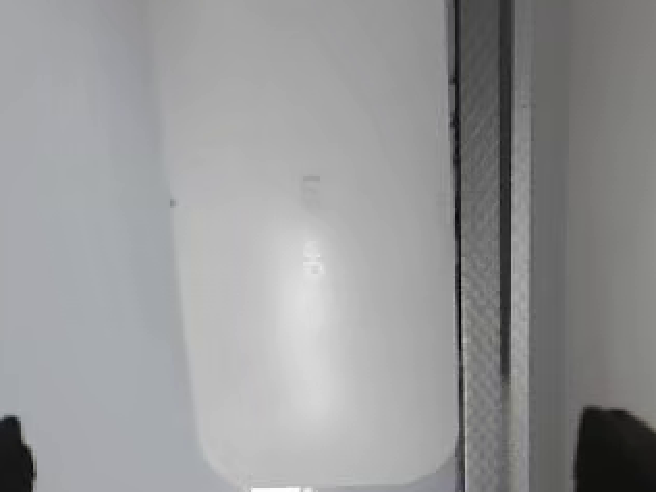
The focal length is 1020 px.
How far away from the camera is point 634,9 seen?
245mm

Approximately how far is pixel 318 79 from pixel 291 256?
0.131ft

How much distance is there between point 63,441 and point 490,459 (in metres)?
0.114

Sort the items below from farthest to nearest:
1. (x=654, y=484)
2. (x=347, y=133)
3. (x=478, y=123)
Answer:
(x=478, y=123)
(x=347, y=133)
(x=654, y=484)

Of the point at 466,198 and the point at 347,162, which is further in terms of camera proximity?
the point at 466,198

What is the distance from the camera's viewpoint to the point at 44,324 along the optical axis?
264 mm

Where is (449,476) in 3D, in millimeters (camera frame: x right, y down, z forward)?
(32, 61, 270)

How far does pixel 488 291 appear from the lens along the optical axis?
257mm

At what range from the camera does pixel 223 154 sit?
0.742ft

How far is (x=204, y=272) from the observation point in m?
0.233

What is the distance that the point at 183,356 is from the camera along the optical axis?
0.264m

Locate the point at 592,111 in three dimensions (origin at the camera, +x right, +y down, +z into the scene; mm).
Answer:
(65, -33, 253)

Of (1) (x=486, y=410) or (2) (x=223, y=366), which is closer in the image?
(2) (x=223, y=366)

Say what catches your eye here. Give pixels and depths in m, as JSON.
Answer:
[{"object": "eraser", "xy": [308, 194], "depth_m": 0.226}]

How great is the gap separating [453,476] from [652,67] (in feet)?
0.378

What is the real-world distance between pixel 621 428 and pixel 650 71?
0.512ft

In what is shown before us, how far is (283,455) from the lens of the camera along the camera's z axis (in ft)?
0.806

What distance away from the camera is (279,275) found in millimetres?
232
